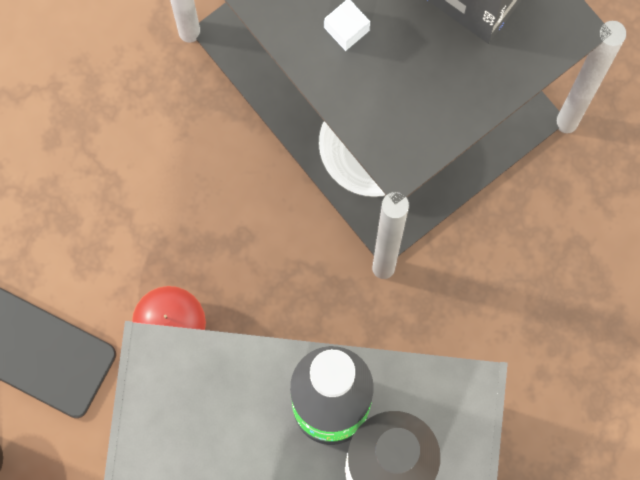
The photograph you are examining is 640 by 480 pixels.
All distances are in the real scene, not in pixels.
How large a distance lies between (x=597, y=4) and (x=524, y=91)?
35.0cm

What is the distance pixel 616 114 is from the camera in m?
1.773

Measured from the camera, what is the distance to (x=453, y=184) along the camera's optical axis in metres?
1.754

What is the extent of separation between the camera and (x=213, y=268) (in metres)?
1.745

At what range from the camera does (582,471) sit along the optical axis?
170.7 centimetres

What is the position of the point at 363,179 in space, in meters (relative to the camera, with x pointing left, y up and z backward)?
(-0.042, 0.058, -1.748)

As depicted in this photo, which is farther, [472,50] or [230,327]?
[230,327]

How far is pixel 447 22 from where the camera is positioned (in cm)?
149.2

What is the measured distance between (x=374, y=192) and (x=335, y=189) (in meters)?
0.045

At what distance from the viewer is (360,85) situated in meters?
1.482

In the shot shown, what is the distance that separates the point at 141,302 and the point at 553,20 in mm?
472

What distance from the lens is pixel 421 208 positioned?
5.738 feet

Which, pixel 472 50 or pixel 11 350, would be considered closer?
pixel 472 50

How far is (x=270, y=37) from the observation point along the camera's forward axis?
58.65 inches

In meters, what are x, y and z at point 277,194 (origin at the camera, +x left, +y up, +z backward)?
(0.041, 0.044, -1.758)

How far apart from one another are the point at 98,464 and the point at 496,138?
492 mm
